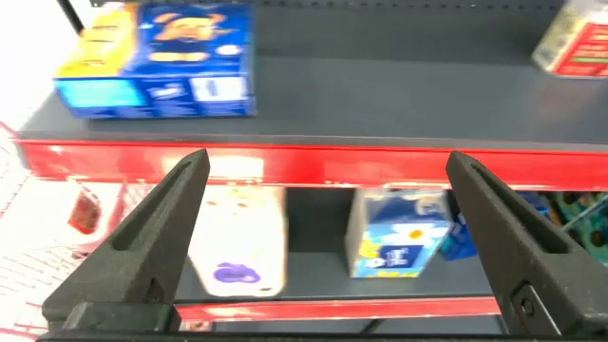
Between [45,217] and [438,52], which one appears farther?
[45,217]

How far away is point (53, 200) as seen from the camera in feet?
1.675

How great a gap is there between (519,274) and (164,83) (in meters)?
0.260

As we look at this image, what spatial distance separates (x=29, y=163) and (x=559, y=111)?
1.643 ft

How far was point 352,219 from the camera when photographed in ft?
1.836

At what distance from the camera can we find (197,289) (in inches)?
22.23

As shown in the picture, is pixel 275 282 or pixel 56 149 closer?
pixel 56 149

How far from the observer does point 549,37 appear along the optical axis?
1.127 ft

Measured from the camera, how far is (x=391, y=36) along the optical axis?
391 millimetres

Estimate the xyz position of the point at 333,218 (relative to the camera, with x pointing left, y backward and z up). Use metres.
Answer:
(-0.068, -0.678, -0.104)

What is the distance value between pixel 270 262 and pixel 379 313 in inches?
9.82

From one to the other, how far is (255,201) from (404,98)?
0.247m

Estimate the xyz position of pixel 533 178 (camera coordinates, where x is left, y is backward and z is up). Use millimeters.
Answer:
(-212, -284, -7)

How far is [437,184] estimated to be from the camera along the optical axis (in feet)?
0.935

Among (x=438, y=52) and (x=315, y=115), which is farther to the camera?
(x=438, y=52)

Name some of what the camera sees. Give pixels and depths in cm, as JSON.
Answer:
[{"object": "tissue box", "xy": [162, 62], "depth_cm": 25.7}]

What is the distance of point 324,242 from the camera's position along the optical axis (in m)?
0.639

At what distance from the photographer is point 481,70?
1.137 feet
